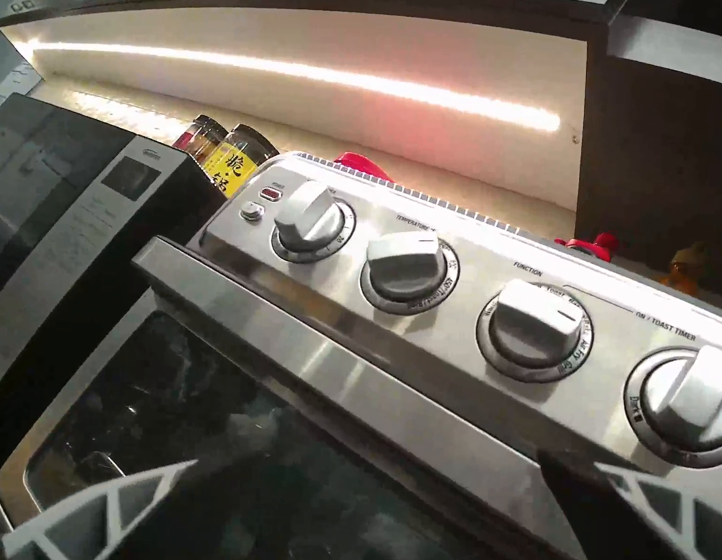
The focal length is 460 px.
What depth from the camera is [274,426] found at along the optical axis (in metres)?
0.225

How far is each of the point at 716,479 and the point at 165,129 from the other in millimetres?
1350

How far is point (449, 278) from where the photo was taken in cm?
22.5

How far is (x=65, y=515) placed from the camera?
0.229 feet

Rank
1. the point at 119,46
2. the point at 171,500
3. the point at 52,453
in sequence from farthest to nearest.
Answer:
1. the point at 119,46
2. the point at 52,453
3. the point at 171,500

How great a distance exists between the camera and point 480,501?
0.407 feet

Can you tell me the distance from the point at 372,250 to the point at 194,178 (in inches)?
7.55

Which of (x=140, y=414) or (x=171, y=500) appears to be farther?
(x=140, y=414)

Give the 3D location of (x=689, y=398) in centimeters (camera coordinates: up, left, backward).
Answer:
(-4.0, -11.7, -14.4)

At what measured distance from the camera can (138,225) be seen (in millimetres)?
329

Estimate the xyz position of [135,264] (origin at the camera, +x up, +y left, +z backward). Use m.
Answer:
(0.010, 0.121, -0.245)

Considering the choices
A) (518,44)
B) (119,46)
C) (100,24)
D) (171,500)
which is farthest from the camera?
(119,46)

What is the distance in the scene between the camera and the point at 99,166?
0.384 metres

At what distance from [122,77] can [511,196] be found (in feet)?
4.242

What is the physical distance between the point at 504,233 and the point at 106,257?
266 mm

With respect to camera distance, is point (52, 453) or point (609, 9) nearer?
point (52, 453)

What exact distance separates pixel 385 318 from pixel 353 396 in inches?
3.07

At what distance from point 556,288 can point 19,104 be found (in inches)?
27.27

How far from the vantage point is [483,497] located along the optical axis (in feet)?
0.408

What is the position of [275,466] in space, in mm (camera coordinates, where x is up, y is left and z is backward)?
(-89, 43, -215)

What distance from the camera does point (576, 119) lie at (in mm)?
528

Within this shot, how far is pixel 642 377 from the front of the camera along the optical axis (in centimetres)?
17.0

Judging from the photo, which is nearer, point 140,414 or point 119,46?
point 140,414
